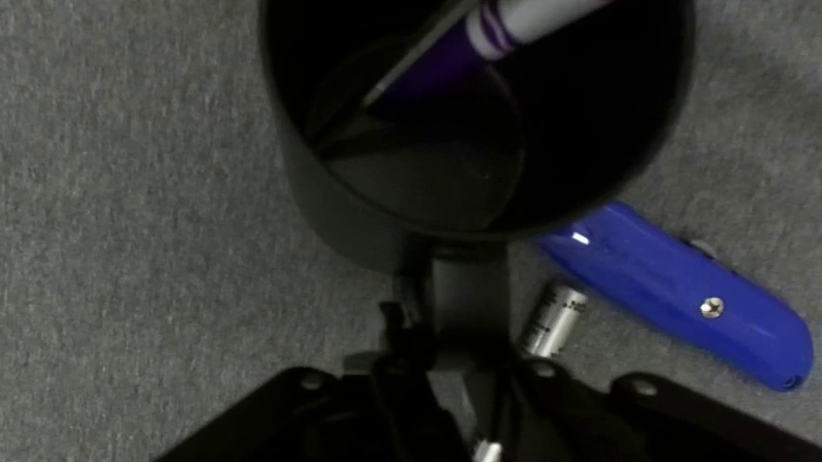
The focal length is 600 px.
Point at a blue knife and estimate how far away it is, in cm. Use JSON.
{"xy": [682, 298], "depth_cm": 22.1}
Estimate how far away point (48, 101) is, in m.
0.218
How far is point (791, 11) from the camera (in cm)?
21.3
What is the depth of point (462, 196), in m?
0.192
